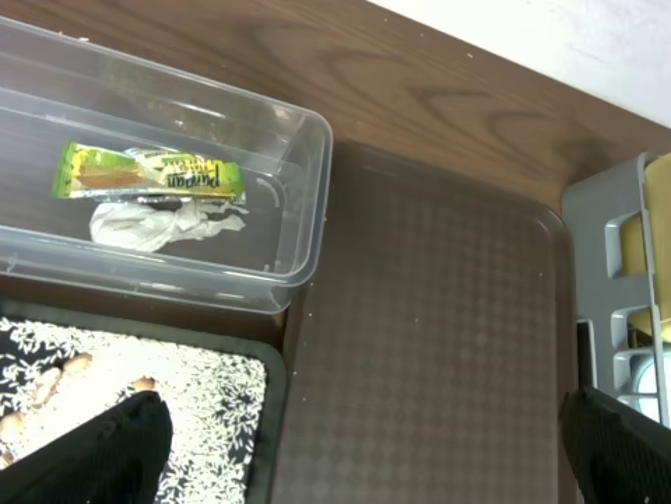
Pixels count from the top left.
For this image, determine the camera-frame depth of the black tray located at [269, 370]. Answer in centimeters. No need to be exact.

37 cm

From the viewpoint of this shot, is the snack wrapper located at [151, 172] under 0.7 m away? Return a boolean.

true

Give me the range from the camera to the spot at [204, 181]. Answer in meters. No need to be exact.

0.38 m

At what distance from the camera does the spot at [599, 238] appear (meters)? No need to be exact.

0.46 m

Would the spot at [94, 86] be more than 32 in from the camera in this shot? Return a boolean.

false

